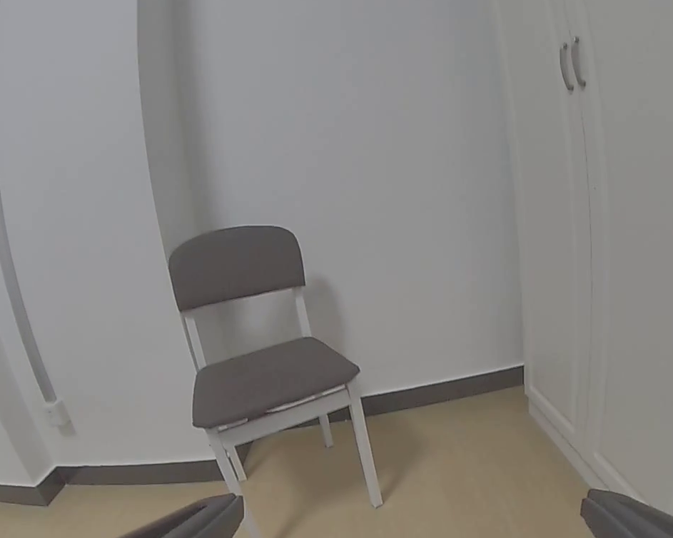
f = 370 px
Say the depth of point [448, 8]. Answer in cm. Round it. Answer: Seen from the camera, point [448, 8] lies at a depth of 114 centimetres.
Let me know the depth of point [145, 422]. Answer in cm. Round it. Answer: The z-distance from the camera to point [145, 422] is 113 centimetres.
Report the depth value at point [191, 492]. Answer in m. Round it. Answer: Point [191, 492] lies at roughly 1.09 metres from the camera.
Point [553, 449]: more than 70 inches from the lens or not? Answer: no
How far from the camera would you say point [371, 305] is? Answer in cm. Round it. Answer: From the lens, point [371, 305] is about 132 centimetres away.
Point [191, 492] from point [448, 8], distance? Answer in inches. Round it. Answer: Point [191, 492] and point [448, 8] sit about 74 inches from each other.
